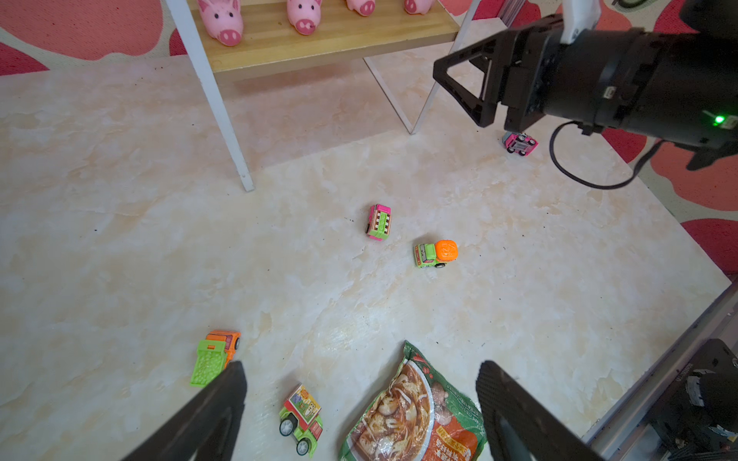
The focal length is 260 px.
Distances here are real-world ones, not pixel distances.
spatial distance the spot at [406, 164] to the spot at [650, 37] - 284 mm
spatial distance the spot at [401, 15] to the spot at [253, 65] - 182 mm
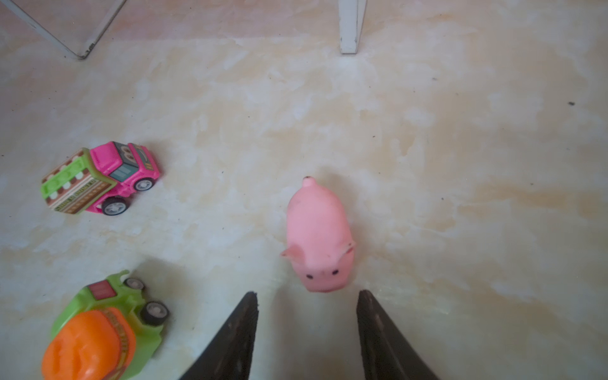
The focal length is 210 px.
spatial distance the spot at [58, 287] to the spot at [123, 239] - 47 mm
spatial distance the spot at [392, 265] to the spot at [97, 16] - 396 mm
